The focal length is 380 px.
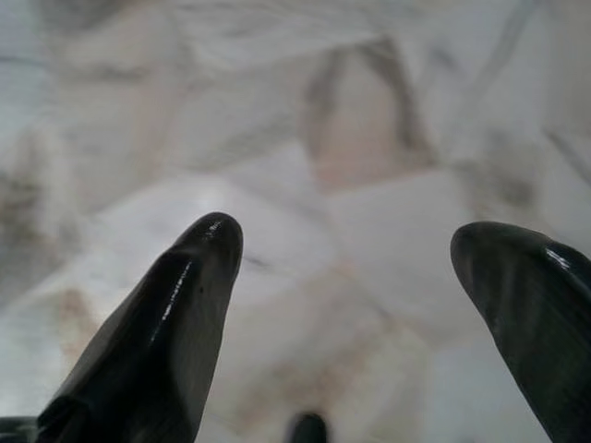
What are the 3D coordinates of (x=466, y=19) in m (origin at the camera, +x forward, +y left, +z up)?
(0.852, -0.386, 0.458)

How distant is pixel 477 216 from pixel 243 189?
0.502 meters

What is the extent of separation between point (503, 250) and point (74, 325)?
2.604 ft

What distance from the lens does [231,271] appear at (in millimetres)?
93

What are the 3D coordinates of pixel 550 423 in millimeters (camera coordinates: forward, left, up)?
(68, -45, -37)

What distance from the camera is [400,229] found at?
78.7 cm

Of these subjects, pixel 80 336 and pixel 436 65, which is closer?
pixel 80 336

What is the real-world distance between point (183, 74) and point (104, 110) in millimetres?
198

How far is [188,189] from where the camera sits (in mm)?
808

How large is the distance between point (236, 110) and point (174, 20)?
28.8cm

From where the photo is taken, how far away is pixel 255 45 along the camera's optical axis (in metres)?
0.868

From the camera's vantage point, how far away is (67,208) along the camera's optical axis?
80.6 centimetres

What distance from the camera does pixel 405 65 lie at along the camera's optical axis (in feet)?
2.750

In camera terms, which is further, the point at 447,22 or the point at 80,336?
the point at 447,22

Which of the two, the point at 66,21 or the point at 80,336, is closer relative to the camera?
the point at 80,336

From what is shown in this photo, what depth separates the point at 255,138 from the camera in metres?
0.825

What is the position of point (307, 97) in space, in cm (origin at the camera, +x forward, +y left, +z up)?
(83.7, -2.0, 27.3)

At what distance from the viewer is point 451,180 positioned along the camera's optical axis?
0.799 meters

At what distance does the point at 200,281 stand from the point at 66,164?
0.922m

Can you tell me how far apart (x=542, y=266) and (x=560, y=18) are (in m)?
1.052

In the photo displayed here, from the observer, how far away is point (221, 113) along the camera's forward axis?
0.839 meters
